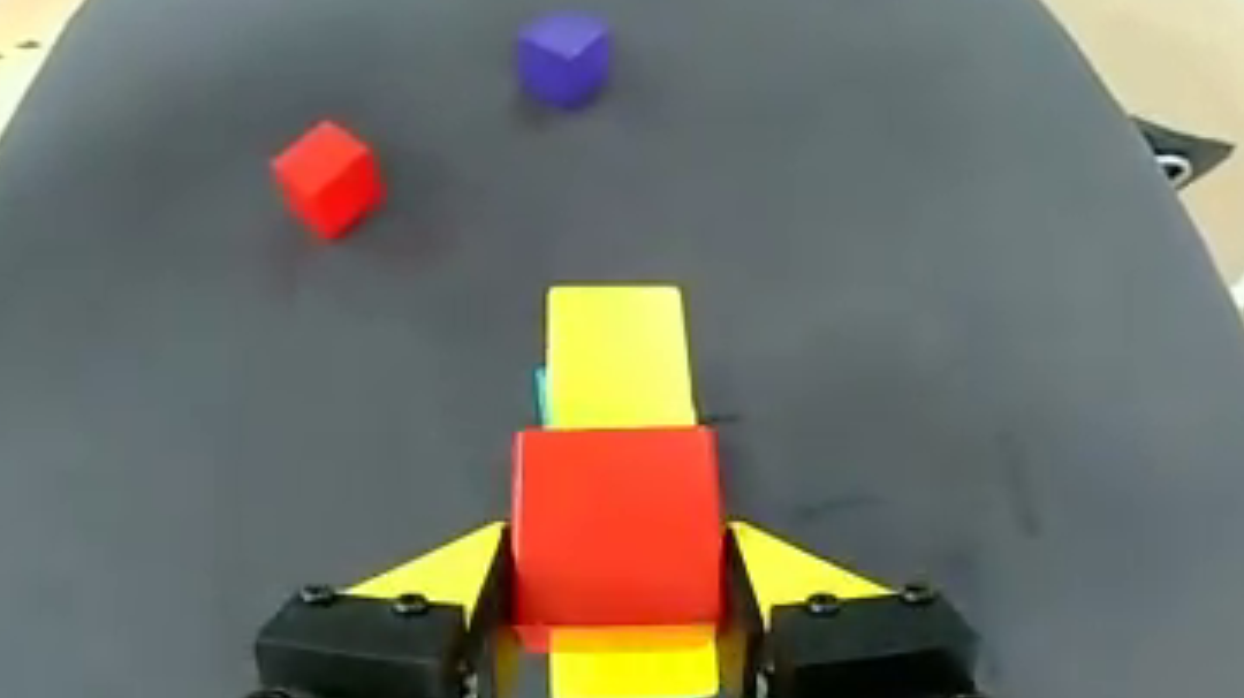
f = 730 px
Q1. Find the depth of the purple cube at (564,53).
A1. Approx. 31.0 cm.

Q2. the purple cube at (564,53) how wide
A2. Approx. 4.1 cm.

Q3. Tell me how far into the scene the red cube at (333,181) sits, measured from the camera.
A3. Approx. 26.1 cm.

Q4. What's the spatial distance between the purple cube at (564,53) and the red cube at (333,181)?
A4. Approx. 11.5 cm.

